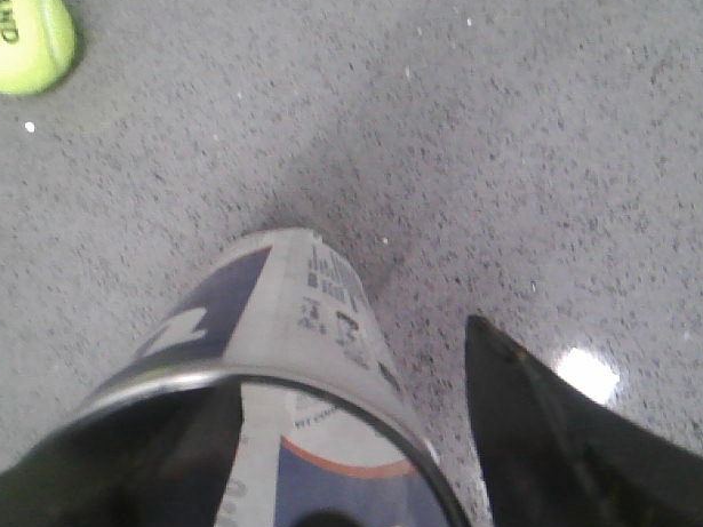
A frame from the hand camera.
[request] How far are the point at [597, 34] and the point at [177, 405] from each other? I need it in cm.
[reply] Best guess: 29.0 cm.
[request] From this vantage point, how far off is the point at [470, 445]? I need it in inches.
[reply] Around 10.8 in.
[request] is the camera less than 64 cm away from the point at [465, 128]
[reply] Yes.
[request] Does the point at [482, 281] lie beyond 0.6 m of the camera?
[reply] No.
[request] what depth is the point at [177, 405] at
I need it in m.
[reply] 0.087 m or so.
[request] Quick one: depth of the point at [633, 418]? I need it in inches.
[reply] Somewhere near 10.4 in.
